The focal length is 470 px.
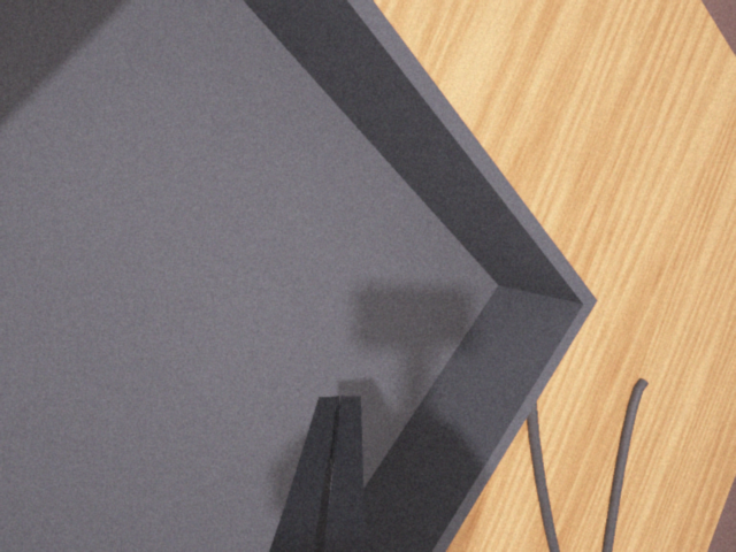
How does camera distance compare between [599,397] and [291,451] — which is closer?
[291,451]

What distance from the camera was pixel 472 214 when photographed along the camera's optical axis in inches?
7.90

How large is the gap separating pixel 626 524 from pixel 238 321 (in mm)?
343

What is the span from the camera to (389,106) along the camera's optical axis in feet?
0.555

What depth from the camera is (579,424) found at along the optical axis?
1.015ft

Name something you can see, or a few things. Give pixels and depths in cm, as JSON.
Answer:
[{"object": "bin", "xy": [251, 276], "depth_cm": 18.6}]

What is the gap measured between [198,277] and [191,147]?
47mm

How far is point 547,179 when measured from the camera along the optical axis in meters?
0.263

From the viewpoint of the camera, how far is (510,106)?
242mm

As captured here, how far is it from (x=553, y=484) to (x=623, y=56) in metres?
0.267

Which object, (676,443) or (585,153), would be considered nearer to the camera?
(585,153)

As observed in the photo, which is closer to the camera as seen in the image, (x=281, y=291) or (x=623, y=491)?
(x=281, y=291)

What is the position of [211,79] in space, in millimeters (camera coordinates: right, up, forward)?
(-56, 70, 169)

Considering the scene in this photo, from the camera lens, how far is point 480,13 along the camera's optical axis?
0.224 metres

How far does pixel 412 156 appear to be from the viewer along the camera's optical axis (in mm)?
190

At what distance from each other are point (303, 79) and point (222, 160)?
1.79 inches

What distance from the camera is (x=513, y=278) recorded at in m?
0.232

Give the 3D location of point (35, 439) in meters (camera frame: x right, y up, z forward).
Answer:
(-0.111, -0.055, 0.158)
